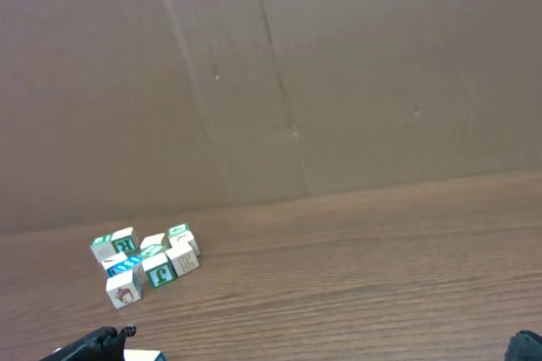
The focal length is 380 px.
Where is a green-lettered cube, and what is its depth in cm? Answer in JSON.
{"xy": [157, 265], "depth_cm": 48.0}
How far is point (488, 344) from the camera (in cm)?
30.6
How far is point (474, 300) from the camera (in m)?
0.352
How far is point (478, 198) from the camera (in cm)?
52.4
